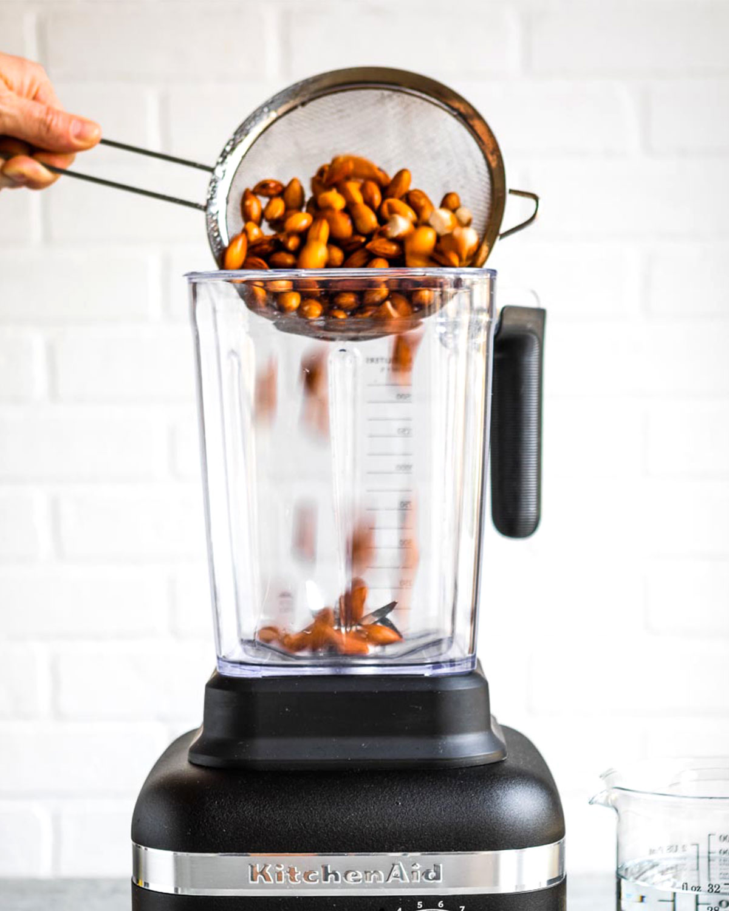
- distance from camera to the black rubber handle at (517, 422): 862mm
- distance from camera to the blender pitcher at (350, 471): 829mm
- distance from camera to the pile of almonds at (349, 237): 832mm
